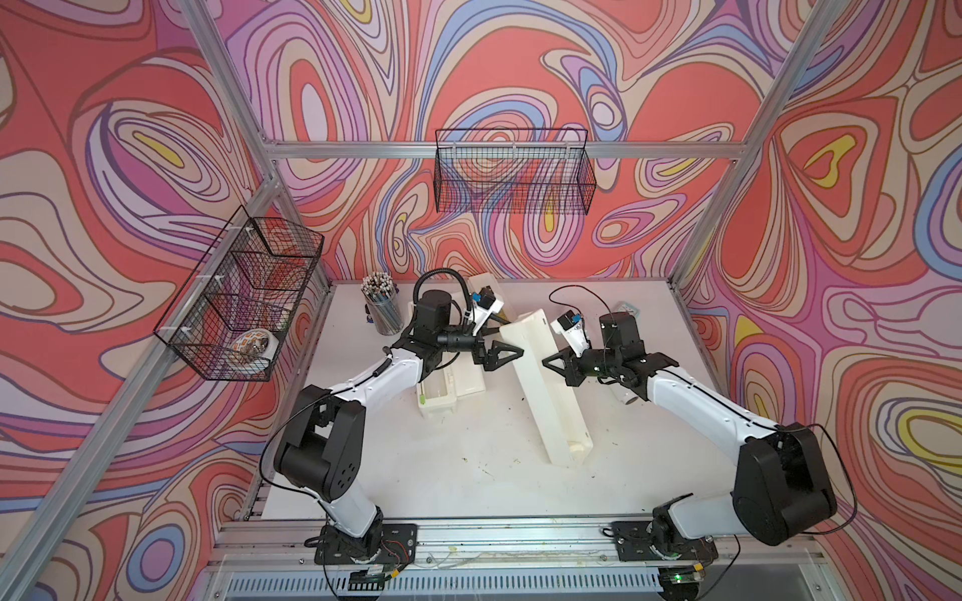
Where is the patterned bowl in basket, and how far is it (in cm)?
(261, 342), 74.1 cm
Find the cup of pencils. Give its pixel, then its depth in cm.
(379, 290), 95.4 cm
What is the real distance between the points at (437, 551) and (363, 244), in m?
0.858
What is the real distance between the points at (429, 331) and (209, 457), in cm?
52.5
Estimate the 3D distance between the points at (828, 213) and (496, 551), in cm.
92.7
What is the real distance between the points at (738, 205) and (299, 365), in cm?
129.3
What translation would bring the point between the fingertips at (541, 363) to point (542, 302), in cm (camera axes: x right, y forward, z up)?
-1.3, -9.3, 13.7
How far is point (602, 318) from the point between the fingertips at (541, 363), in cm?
19.2
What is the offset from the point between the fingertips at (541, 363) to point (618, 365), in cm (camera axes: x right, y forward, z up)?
11.5, -16.5, 1.8
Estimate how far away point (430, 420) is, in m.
0.923
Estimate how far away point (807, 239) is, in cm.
75.3
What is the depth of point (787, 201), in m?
0.805
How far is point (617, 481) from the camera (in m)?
0.841
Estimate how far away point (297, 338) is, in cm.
109.9
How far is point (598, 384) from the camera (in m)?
0.758
